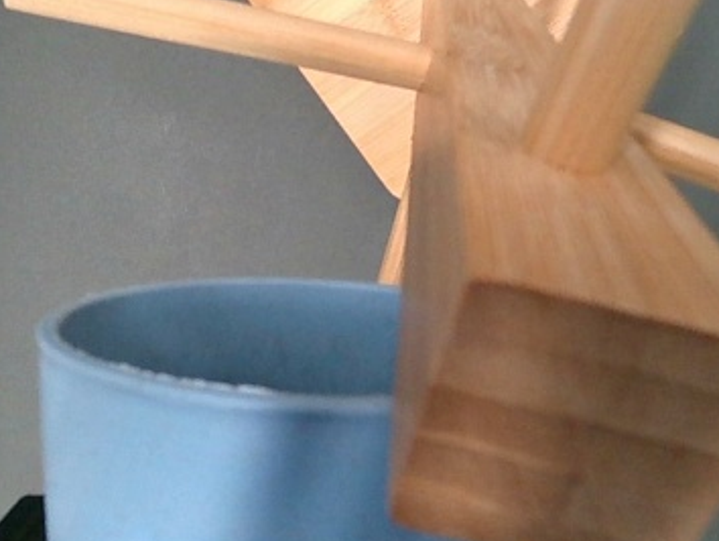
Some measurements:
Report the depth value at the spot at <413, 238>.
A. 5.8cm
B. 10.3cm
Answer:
B
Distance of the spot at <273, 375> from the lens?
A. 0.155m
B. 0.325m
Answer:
A
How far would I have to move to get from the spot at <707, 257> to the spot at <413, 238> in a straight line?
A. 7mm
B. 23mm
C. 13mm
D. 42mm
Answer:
D
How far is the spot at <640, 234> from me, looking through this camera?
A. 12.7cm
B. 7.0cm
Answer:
B
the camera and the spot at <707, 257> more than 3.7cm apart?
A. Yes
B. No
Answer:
A
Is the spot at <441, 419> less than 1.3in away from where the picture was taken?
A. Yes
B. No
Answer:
B
